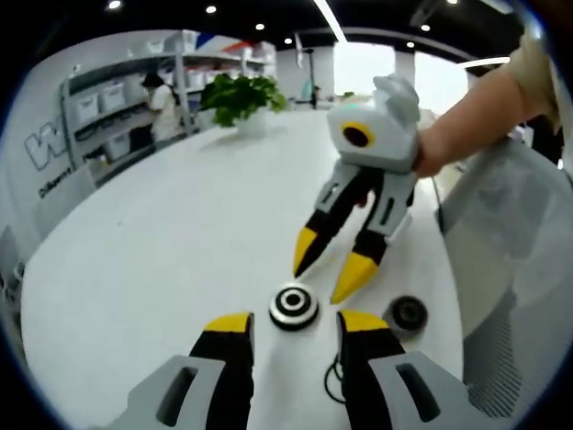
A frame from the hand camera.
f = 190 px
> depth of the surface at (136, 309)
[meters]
0.162 meters.
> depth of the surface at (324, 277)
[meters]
0.194 meters.
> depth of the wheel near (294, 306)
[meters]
0.150 meters.
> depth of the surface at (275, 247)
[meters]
0.237 meters.
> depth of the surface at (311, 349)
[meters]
0.133 meters.
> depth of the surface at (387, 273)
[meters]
0.189 meters.
